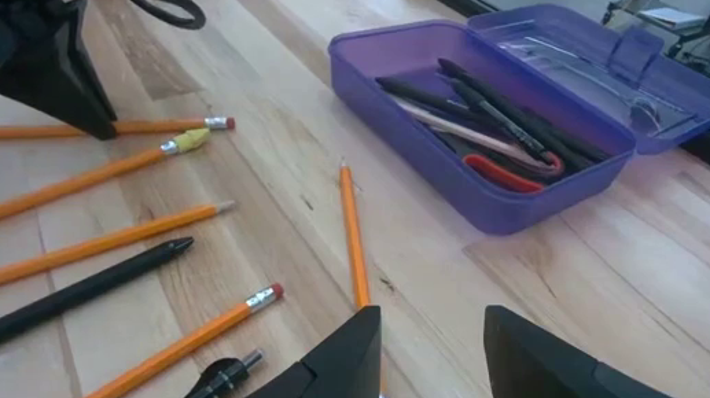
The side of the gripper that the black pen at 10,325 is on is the left.
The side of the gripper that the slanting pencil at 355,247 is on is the left.
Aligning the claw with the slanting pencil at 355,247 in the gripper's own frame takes 1.2 in left and 1.3 in down.
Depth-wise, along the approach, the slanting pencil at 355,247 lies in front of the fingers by 5.4 in.
